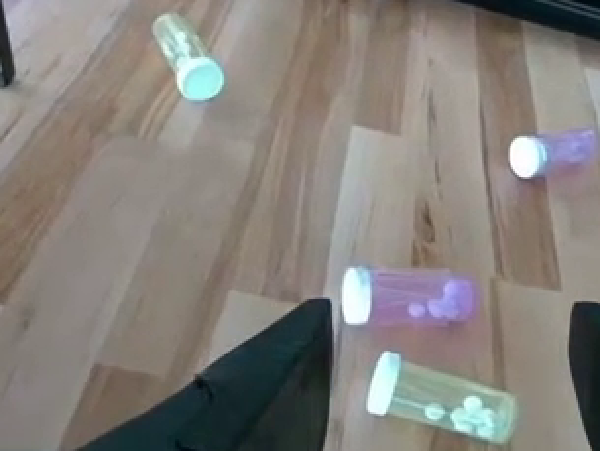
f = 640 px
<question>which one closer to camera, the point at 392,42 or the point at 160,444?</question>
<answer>the point at 160,444</answer>
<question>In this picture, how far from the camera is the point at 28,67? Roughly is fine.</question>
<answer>392 mm</answer>
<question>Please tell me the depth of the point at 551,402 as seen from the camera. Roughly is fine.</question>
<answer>288 mm</answer>
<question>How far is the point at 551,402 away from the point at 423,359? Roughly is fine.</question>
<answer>65 mm</answer>
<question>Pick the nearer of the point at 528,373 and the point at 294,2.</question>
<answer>the point at 528,373</answer>
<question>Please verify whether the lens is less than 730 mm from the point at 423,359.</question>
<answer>yep</answer>
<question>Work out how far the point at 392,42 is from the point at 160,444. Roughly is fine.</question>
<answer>450 mm</answer>
